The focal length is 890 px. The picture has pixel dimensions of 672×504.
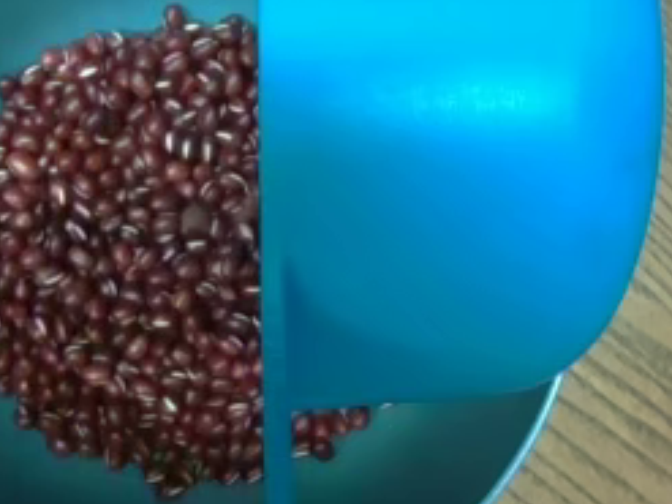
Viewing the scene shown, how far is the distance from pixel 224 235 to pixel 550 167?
0.150 meters

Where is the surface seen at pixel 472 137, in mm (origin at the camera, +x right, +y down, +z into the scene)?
(14, -12, 94)

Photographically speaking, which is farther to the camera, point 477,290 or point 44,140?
point 44,140

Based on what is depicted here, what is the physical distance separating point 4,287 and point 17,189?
0.025 m

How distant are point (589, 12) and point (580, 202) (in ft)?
0.066

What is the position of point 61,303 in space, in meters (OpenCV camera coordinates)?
(-0.072, 0.014, 0.227)

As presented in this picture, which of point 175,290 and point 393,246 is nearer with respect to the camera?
point 393,246

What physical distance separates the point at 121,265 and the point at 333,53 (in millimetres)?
152

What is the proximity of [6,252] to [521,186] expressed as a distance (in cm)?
16.6

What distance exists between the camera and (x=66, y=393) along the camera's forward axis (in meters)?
0.229

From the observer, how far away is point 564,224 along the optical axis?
9.8cm

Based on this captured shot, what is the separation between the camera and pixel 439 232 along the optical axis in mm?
96

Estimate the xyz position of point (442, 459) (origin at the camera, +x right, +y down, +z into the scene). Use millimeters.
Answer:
(26, 50, 212)

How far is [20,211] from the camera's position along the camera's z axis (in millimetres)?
226

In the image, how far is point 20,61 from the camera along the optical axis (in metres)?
0.227

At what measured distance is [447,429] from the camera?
219mm

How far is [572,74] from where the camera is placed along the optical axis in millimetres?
95

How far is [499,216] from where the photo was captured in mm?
96

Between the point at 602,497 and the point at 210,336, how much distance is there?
0.151 metres

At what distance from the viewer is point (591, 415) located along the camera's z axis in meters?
0.296

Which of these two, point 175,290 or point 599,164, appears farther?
point 175,290
